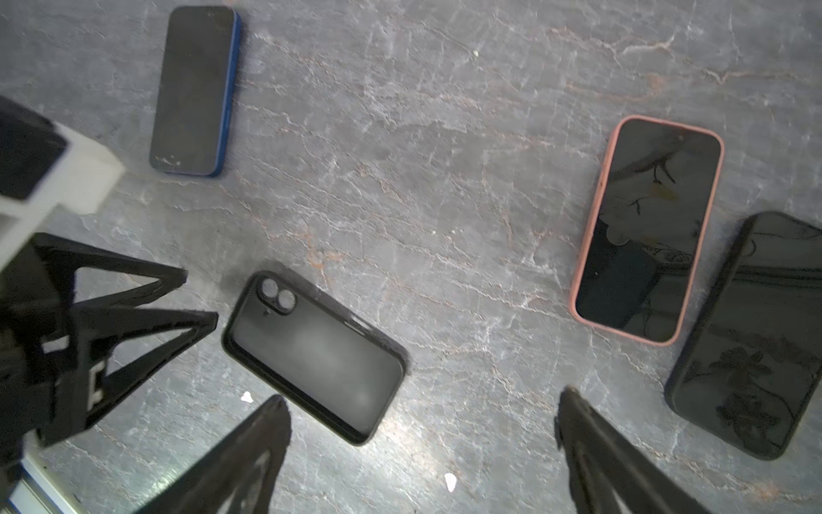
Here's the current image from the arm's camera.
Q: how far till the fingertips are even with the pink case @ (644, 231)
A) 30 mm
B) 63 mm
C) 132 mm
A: C)
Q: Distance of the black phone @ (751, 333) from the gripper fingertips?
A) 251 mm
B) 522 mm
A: A)
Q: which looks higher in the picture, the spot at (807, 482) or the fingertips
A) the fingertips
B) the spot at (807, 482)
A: A)
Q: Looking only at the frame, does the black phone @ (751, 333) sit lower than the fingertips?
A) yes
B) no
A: B)
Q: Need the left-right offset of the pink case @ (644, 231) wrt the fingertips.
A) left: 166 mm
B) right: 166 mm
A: B)
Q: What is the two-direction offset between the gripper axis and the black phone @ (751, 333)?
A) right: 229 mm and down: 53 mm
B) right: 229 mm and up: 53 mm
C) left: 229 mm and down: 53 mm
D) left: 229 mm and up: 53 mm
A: A)
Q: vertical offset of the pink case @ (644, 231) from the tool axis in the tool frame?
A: up: 1 mm
